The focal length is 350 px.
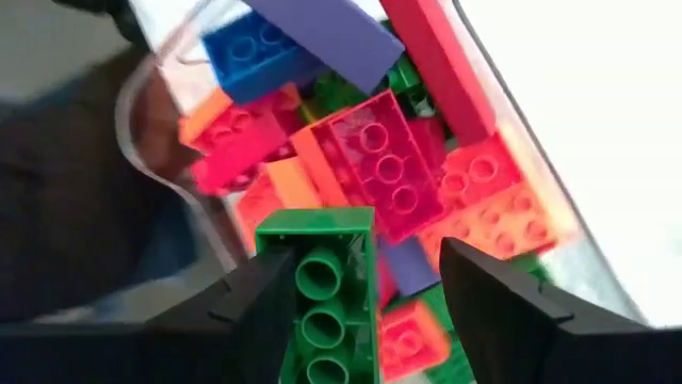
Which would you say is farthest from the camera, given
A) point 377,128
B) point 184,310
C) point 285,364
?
point 377,128

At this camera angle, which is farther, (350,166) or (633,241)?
(633,241)

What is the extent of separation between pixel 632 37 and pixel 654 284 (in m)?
0.142

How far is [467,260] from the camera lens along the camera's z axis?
9.2 cm

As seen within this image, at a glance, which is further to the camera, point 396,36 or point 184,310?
point 396,36

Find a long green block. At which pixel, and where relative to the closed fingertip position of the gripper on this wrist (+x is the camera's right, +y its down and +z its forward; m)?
(324, 288), offset (-0.015, 0.008, -0.013)

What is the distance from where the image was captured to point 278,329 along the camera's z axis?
0.264 feet

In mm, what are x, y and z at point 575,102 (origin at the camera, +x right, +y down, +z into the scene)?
(136, -53, 199)

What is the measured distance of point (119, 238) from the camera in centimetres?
63.3

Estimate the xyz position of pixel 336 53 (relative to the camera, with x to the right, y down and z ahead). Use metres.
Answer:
(-0.002, -0.057, 0.141)

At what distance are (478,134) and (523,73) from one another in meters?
0.083

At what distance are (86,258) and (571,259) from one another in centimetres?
70.8

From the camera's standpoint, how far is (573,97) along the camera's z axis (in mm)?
199

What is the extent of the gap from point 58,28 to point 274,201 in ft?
5.418

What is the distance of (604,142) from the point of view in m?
0.198

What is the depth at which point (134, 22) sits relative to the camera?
292 millimetres

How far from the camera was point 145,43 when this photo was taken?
294 mm

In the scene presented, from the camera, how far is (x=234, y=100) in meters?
0.161
